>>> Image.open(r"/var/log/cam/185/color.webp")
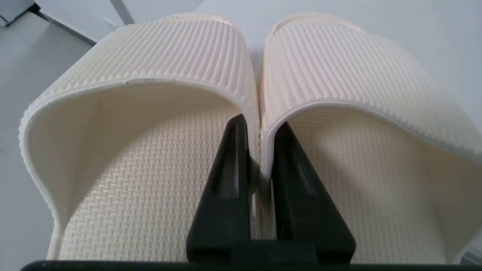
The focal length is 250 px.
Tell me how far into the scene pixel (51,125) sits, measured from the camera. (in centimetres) 14 centimeters
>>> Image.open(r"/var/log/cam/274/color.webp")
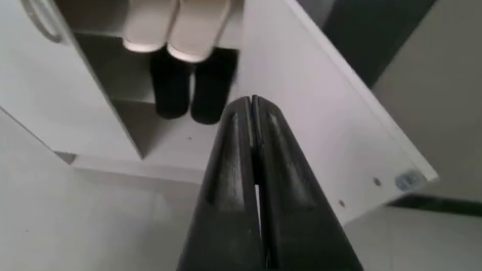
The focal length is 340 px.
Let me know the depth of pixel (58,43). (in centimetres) 49 centimeters
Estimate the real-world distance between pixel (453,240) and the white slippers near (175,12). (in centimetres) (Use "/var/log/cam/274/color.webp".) 113 centimeters
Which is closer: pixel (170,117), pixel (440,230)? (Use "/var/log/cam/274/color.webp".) pixel (170,117)
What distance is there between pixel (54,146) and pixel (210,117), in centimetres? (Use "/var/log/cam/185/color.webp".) 11 centimeters
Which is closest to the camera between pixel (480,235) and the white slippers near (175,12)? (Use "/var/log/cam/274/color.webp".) the white slippers near (175,12)
